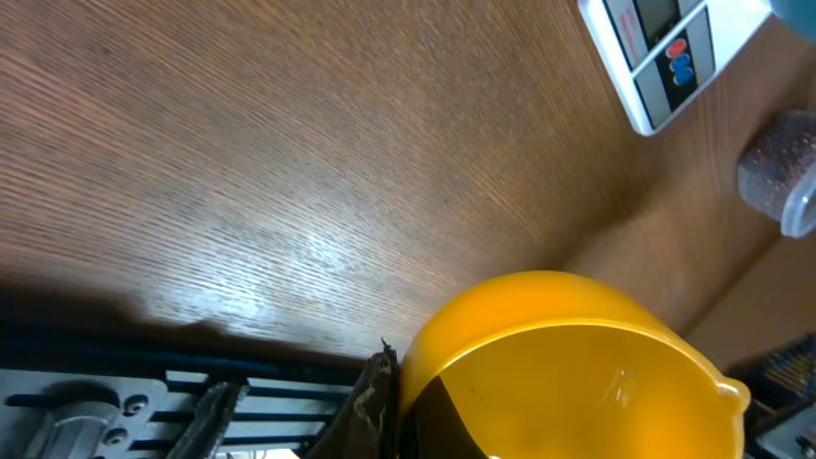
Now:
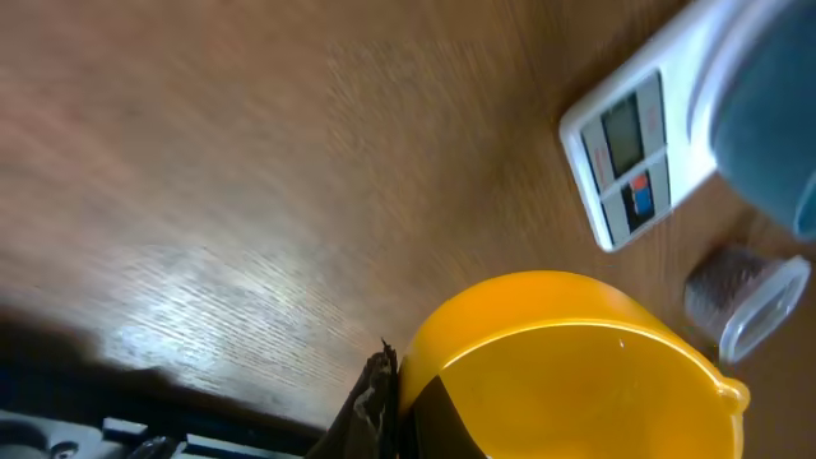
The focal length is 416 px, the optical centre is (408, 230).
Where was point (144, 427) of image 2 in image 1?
[205, 376]
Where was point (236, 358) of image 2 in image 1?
[279, 302]
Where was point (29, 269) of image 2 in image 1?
[52, 238]
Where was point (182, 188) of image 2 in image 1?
[178, 129]
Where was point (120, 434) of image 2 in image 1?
[184, 384]
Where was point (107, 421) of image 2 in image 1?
[169, 373]
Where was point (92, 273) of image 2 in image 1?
[113, 234]
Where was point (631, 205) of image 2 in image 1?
[669, 78]
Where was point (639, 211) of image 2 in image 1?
[679, 83]
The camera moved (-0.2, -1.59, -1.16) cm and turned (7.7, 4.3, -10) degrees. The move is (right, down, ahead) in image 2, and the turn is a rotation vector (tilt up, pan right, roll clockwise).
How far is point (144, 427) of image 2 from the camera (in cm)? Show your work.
Same point in image 1: (205, 376)
Lens distortion: small
Without the rotation = (205, 376) rotated by (-7.7, -4.3, 10) degrees = (122, 405)
Parallax in x = 122 − 144 = -22 px
Pixels from centre = 122 − 408 = -286 px
Depth = (focal length × move right − pixels from centre × move ahead) / parallax = (416 × (-0.2) − (-286) × (-1.16)) / (-22) = (-83.2 − 331.76) / (-22) = -414.96 / (-22) = 18.9 cm
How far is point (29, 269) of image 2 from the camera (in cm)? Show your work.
Same point in image 1: (52, 238)
Lens distortion: small
Without the rotation = (52, 238) rotated by (-7.7, -4.3, 10) degrees = (-7, 227)
Parallax in y = 227 − 269 = -42 px
Pixels from centre = 227 − 230 = -3 px
Depth = (focal length × move down − pixels from centre × move ahead) / parallax = (416 × (-1.59) − (-3) × (-1.16)) / (-42) = (-661.44 − 3.48) / (-42) = -664.92 / (-42) = 15.8 cm
